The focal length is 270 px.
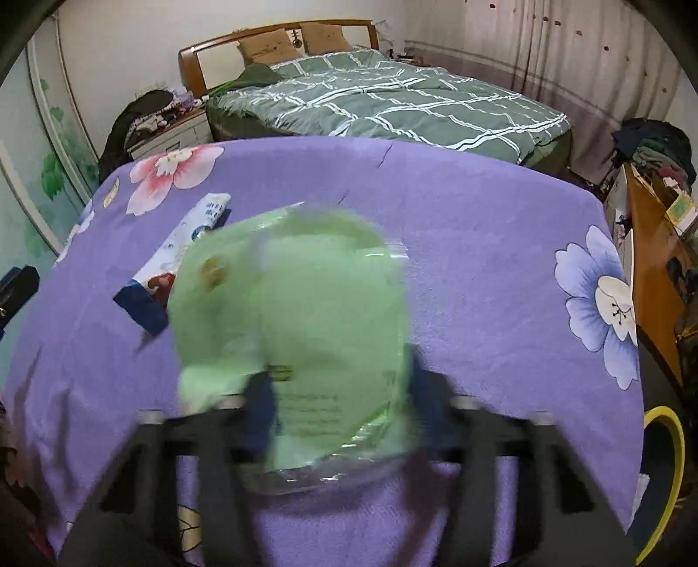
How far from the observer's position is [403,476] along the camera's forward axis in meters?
0.095

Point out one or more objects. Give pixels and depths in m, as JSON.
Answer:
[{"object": "purple flowered bench", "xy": [480, 262], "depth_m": 0.157}]

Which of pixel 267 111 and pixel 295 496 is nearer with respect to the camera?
pixel 295 496

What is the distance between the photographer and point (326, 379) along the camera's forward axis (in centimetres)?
9.7

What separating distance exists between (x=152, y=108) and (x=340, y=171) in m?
1.939

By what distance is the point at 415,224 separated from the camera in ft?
0.570

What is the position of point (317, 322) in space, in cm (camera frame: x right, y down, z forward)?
(-1.1, 1.4, 10.0)

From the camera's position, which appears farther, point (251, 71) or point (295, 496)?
point (251, 71)

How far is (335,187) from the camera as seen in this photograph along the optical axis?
0.640 ft

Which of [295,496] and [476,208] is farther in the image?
[476,208]

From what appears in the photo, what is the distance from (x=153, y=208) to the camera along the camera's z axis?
217 mm

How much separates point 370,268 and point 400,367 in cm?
4.1

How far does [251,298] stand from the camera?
4.34 inches

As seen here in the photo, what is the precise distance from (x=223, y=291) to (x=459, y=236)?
5.78 inches

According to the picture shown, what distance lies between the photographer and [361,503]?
89 mm

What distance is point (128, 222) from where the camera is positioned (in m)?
0.211

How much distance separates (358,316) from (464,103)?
1.280 m

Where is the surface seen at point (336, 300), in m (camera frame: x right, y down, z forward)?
(-0.004, 0.005, 0.103)
